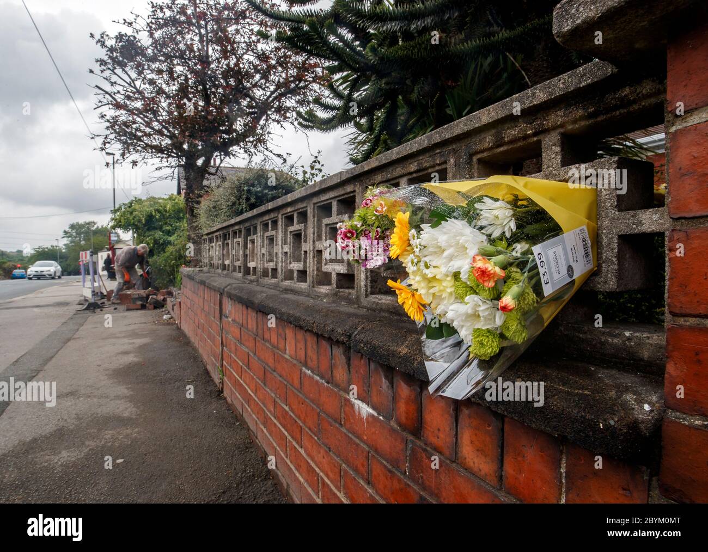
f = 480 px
Teleop here, how wide is the white chrysanthemum at <451, 245> so I can set the jaws?
I'd estimate 9.7 centimetres.
